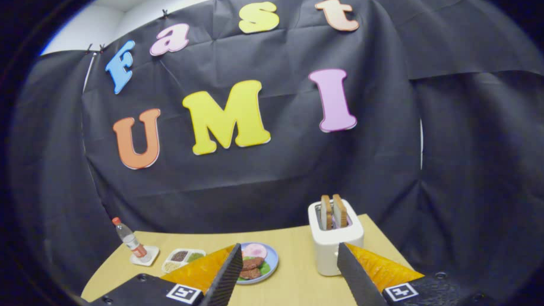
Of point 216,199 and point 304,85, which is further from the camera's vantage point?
point 216,199

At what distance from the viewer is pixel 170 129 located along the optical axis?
2.484 ft

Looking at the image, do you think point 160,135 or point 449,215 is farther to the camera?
point 160,135

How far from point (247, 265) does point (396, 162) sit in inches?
28.61

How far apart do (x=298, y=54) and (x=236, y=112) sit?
378 mm

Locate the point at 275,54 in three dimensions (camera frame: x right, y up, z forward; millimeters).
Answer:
(0, 475, 702)

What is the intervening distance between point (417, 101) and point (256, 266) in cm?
93.5

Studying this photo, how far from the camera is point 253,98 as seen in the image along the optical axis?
2.407 feet

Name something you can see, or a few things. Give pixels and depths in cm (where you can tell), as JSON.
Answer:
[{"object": "bottle", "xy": [129, 240]}, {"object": "wooden table", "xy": [296, 292], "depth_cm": 34.9}, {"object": "small divided dish", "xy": [183, 258], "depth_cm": 50.6}, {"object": "white toaster", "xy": [333, 237], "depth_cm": 35.3}]

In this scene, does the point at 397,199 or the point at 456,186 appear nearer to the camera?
the point at 456,186

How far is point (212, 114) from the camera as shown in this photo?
0.750m

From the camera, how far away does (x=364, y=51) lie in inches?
25.07

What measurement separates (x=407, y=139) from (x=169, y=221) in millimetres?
1183

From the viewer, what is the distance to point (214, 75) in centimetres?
72.6

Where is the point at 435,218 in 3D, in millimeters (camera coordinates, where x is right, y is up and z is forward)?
(694, -317, 543)

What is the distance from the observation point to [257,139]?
2.478 ft

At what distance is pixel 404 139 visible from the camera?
0.663 m

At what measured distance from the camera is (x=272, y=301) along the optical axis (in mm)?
325
